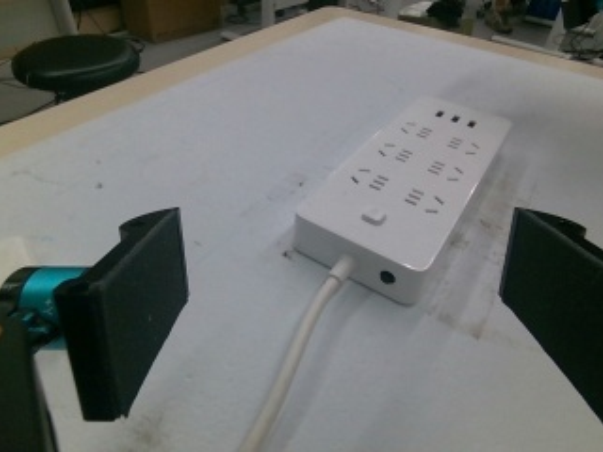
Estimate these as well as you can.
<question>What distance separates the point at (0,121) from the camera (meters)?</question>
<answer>about 1.714 meters</answer>
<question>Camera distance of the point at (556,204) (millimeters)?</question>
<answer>about 310 millimeters</answer>
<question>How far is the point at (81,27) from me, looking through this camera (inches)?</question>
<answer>about 92.0 inches</answer>
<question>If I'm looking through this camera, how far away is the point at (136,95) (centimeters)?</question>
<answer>about 45.0 centimeters</answer>
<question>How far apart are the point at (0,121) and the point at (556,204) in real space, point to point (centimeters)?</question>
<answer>about 206.4 centimeters</answer>
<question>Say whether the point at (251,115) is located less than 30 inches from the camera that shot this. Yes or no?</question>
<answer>yes</answer>
